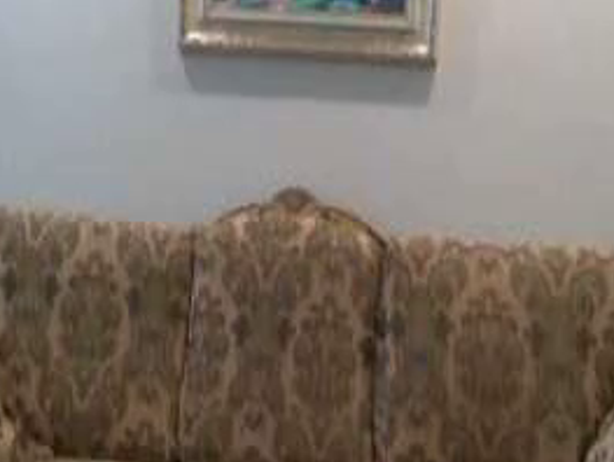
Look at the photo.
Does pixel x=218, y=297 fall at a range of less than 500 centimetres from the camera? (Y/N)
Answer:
Y.
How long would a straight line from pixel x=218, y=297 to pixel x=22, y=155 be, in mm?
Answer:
Straight line: 825 millimetres.
